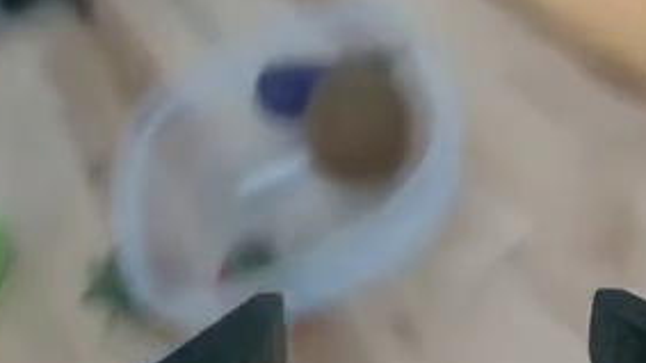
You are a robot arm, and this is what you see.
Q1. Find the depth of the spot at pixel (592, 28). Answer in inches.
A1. 14.0 in

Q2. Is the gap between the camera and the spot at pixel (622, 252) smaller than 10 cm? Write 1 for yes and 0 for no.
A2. 0

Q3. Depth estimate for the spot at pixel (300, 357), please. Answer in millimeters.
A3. 333 mm

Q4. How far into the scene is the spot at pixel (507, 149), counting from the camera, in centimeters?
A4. 35.5 cm

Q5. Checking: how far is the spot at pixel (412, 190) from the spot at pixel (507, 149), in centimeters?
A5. 7.5 cm

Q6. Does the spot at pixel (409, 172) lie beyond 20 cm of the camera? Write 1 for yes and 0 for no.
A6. 1

